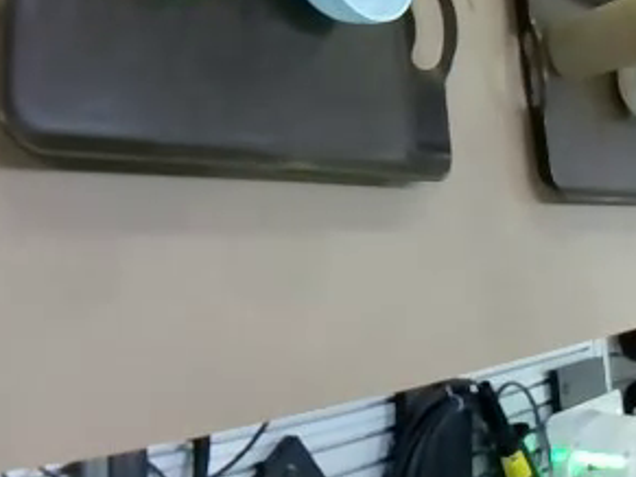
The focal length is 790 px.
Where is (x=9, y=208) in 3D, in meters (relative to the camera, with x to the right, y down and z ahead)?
(-0.166, -0.015, 0.405)

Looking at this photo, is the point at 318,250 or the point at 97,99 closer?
the point at 97,99

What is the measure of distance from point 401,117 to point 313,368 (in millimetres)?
223

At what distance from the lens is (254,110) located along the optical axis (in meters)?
0.532

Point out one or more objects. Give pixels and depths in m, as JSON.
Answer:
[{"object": "tan-brown cup", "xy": [619, 31], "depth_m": 0.785}]

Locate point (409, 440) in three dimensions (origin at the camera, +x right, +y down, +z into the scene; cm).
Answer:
(9.3, 21.3, 81.4)

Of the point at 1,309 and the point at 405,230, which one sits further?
the point at 405,230

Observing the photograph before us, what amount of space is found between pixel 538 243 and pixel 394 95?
0.823 ft

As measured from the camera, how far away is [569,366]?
42.57 inches

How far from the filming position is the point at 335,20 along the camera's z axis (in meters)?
0.595

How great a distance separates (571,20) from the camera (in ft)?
2.731

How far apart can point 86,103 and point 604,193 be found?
0.630 meters

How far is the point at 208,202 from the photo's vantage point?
502mm

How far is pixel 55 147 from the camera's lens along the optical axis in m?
0.415

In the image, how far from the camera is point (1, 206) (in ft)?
1.321

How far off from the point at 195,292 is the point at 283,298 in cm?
7.2

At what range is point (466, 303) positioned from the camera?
26.96 inches

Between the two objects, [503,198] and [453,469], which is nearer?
[503,198]
